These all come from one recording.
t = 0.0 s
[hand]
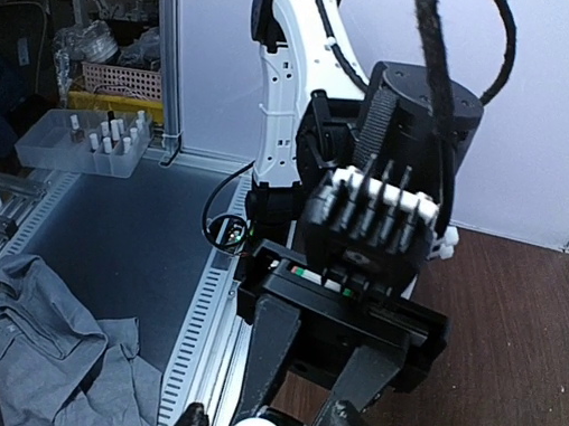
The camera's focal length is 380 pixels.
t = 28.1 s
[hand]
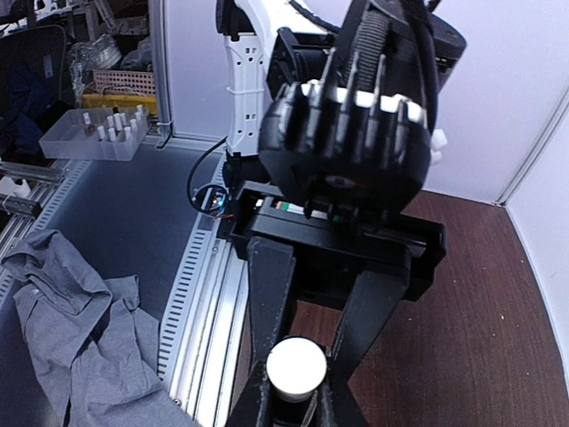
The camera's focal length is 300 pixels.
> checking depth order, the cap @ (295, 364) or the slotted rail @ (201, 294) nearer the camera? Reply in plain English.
The cap is nearer the lens.
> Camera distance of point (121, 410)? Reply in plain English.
The camera is 287 mm from point (121, 410).
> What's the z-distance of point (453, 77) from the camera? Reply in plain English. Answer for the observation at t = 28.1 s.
The camera is 567 mm from point (453, 77).
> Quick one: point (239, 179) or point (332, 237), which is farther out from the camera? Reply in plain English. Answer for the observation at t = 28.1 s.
Point (239, 179) is further.
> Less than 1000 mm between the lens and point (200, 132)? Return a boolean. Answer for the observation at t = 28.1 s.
True
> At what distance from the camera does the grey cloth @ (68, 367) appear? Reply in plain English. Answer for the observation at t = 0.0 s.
400 mm, roughly.
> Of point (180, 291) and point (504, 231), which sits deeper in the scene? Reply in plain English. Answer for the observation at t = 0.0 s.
The more distant is point (504, 231).
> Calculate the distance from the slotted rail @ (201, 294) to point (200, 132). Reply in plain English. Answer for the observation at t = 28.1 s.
Estimated: 441 mm.
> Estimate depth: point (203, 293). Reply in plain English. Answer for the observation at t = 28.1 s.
Roughly 471 mm.
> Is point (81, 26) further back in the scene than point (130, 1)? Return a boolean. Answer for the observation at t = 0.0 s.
False
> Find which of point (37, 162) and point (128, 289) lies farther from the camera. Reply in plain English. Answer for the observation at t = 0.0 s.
Farther: point (37, 162)
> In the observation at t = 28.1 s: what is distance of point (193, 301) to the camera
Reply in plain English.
The camera is 458 mm from point (193, 301).
